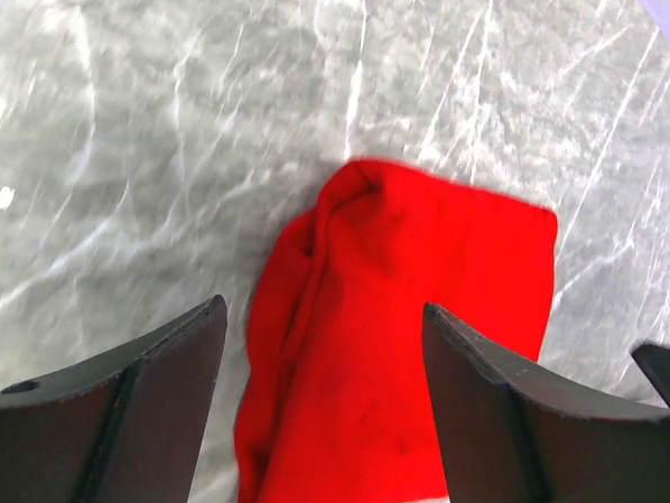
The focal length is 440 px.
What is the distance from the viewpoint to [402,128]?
0.258 meters

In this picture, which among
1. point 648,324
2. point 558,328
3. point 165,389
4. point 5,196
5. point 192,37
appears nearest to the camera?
point 165,389

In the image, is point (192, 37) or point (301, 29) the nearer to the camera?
point (192, 37)

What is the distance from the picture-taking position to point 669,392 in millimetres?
245

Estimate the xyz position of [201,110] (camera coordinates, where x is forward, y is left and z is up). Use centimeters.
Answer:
(19.3, 5.9, 6.2)

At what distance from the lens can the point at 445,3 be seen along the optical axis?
0.848 ft

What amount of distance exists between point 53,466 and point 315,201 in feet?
0.604

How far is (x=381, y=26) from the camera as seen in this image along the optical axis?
23.7 centimetres

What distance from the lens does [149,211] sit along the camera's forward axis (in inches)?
7.43

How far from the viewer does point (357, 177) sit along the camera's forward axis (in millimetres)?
213

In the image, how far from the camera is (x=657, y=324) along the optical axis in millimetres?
558

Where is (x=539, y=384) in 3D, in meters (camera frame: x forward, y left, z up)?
(0.080, -0.038, -0.025)

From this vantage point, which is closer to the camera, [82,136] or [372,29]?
[82,136]

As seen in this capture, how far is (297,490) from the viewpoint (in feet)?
0.751

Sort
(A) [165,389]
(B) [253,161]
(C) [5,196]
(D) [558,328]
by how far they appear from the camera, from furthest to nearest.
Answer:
(D) [558,328] > (B) [253,161] > (C) [5,196] > (A) [165,389]

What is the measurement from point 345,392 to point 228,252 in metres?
0.098

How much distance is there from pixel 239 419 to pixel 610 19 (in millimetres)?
416

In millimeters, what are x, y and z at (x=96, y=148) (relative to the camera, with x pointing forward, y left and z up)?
(174, 94, 41)

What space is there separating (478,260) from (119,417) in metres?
0.255

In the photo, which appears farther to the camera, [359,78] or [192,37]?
[359,78]

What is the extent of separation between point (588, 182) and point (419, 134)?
0.215 m

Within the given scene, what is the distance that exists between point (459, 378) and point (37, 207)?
0.163 m

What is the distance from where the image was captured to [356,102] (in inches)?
9.33
